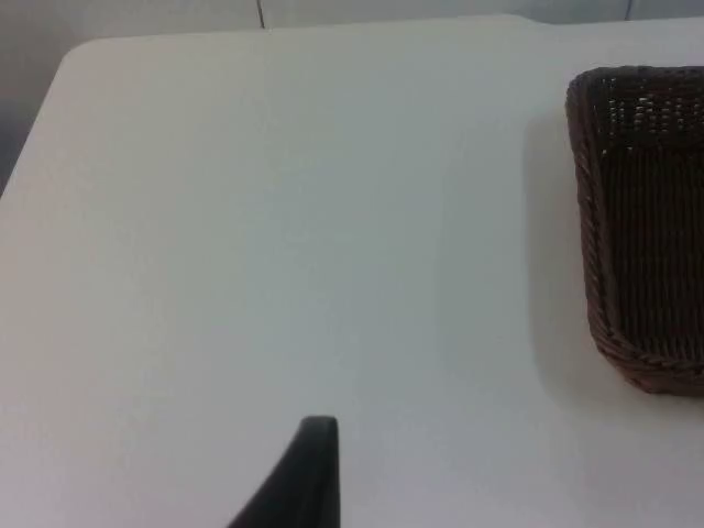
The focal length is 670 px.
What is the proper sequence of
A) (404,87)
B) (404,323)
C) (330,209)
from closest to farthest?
(404,323)
(330,209)
(404,87)

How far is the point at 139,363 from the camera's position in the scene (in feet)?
1.540

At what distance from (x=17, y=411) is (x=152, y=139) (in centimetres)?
28.2

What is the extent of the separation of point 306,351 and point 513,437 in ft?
0.487

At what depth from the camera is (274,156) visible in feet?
1.978

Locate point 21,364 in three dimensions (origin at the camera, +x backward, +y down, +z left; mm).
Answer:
(-474, 62, 233)

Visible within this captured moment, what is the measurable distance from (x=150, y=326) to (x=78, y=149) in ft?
0.746

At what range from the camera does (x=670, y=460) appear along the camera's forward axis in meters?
0.408

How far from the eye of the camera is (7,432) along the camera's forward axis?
44.0 cm

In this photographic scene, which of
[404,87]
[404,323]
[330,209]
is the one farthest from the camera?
[404,87]

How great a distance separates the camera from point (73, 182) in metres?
0.593

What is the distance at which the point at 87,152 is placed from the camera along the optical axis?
618 millimetres

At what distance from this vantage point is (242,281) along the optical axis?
0.513 meters

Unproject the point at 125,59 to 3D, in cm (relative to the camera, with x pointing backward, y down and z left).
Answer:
(-71.3, -22.6, 24.1)

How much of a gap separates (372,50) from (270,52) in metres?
0.107

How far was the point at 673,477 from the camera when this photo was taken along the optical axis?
401mm

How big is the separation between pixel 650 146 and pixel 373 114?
0.799 feet

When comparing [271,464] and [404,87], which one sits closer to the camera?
[271,464]

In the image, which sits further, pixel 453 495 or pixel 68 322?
pixel 68 322

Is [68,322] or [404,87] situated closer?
[68,322]

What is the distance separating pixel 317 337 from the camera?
0.477 metres

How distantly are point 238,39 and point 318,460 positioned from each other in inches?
26.69

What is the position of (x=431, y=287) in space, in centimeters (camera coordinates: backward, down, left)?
(-50.0, 0.9, -5.6)
